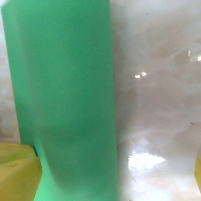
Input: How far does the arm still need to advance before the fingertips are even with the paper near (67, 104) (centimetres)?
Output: 0.5 centimetres
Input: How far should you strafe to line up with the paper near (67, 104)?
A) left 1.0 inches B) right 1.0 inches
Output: A
